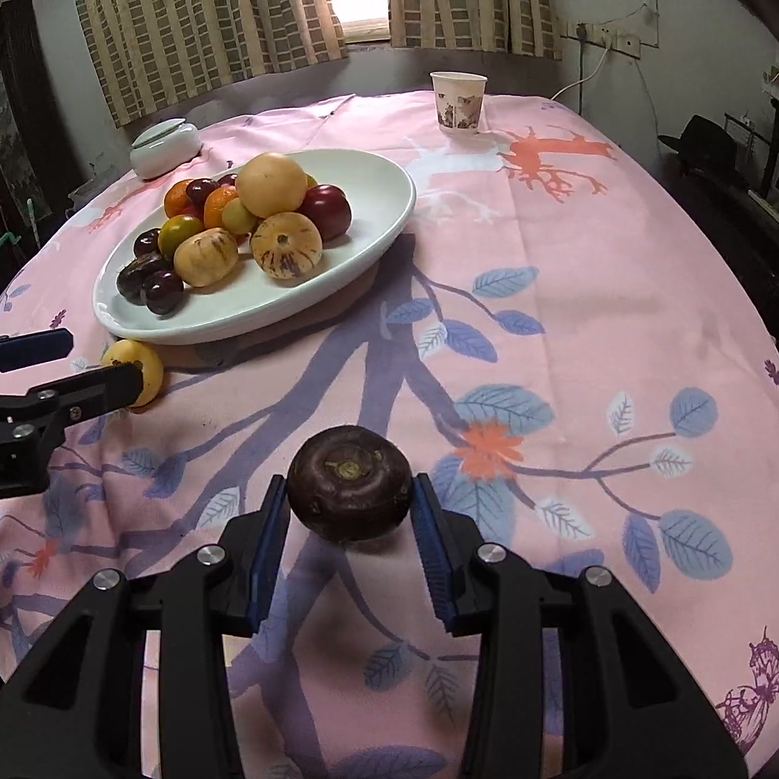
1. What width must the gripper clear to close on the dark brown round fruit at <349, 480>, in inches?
1.6 in
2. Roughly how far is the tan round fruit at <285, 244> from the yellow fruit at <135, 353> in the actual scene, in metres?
0.105 m
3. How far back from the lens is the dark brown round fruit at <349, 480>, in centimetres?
11.1 cm
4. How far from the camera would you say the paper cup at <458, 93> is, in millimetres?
324 mm
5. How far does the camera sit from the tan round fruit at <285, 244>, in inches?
7.9 in
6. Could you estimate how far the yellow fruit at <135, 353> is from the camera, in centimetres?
17.7 cm
